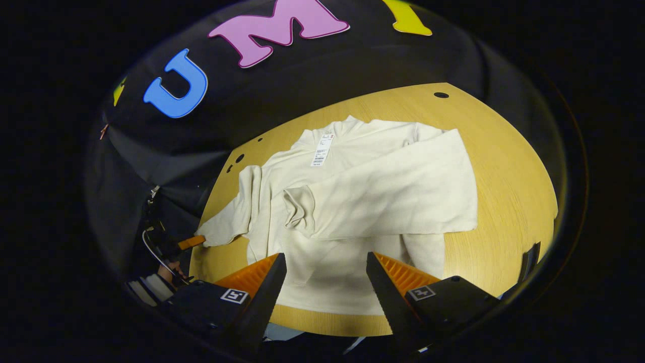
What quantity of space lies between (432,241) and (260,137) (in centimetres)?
75.5

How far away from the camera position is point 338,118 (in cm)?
49.3

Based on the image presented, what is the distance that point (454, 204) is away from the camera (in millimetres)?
174

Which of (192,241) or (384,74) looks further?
(384,74)

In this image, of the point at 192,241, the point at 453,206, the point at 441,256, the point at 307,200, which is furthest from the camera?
the point at 192,241

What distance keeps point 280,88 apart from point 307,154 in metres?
0.312

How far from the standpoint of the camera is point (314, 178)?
1.192ft

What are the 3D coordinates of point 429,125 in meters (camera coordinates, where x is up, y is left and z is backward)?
(0.168, -0.261, -0.311)

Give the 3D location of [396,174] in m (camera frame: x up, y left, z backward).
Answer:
(0.022, -0.125, -0.255)

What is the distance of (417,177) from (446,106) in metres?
0.349

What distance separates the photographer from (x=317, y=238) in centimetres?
26.1

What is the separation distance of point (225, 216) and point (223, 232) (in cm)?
6.3

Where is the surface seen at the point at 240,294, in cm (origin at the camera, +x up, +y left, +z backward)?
(-7.0, 4.7, -6.2)

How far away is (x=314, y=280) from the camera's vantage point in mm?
218

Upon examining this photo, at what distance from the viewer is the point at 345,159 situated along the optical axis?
354 mm

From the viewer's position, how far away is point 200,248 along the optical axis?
421 mm

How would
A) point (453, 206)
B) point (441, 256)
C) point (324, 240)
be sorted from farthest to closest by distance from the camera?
point (324, 240), point (453, 206), point (441, 256)

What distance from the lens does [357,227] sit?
0.761ft

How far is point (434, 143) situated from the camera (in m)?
0.248

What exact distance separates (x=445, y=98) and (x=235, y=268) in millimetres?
837

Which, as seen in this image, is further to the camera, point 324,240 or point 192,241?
point 192,241

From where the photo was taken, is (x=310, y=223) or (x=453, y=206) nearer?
(x=453, y=206)

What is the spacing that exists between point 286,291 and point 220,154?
809 millimetres
